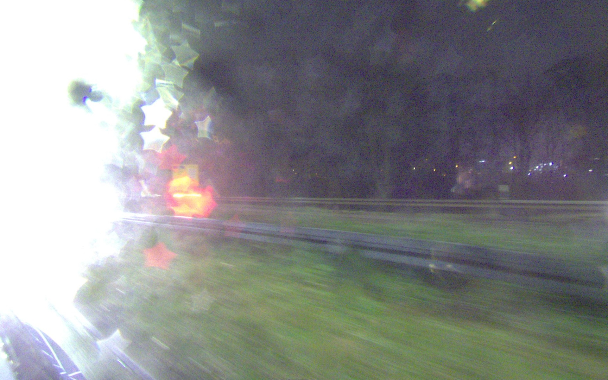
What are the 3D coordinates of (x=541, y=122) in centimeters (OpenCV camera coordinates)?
(2189, -584, 2854)

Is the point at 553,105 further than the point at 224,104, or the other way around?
the point at 553,105

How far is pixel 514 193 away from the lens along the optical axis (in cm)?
1402

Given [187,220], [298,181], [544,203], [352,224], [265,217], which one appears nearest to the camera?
[352,224]

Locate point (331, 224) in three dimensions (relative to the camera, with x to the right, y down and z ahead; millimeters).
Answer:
(462, 503, 4567)

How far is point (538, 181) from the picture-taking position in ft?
45.1

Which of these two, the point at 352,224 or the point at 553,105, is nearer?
the point at 352,224

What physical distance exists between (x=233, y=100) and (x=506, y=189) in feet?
43.6

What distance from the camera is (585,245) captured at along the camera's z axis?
2.51 metres

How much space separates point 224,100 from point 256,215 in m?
3.94

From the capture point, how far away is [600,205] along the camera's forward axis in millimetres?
10606

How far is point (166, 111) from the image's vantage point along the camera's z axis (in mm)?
1951

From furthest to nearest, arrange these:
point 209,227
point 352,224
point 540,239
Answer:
point 209,227 → point 352,224 → point 540,239

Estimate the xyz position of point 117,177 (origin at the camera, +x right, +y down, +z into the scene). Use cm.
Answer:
(-3213, -202, 5579)

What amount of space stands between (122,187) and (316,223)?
6097 centimetres

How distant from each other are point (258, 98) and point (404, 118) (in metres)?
14.9

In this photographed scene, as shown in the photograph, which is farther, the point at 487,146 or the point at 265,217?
the point at 487,146

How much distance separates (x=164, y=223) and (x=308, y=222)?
4.35 metres

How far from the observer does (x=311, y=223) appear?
454 centimetres

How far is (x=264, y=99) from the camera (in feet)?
7.24

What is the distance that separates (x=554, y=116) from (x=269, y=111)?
5815cm

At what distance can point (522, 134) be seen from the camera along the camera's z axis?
4375 cm

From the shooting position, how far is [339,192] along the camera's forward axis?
66.8 ft
